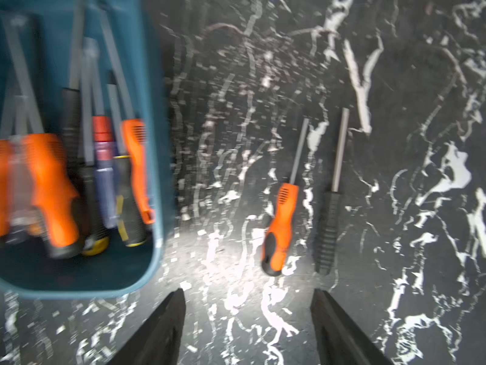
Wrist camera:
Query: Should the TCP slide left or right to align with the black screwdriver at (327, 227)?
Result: right
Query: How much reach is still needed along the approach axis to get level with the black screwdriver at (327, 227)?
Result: 3.5in
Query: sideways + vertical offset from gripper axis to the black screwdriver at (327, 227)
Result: right 2.7in and down 1.1in
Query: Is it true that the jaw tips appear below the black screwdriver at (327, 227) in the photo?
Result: yes
